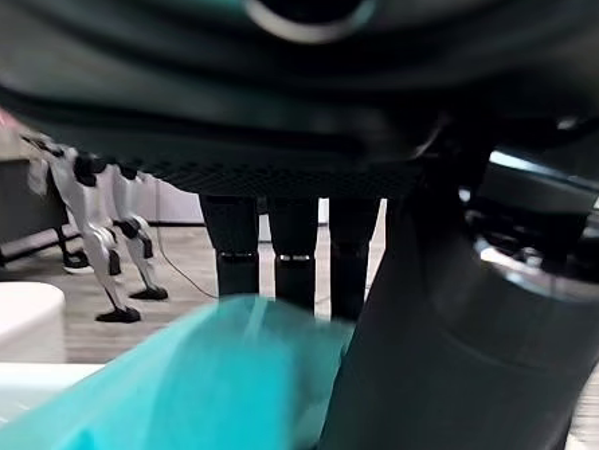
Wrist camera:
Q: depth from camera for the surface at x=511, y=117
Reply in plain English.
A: Close to 5.9 centimeters.
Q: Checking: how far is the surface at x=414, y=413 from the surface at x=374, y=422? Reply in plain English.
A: Looks like 0.9 centimeters.
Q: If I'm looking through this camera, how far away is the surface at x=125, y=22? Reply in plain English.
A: 5.0 centimeters, roughly.
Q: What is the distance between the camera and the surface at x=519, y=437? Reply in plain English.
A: 5.8 centimeters from the camera.
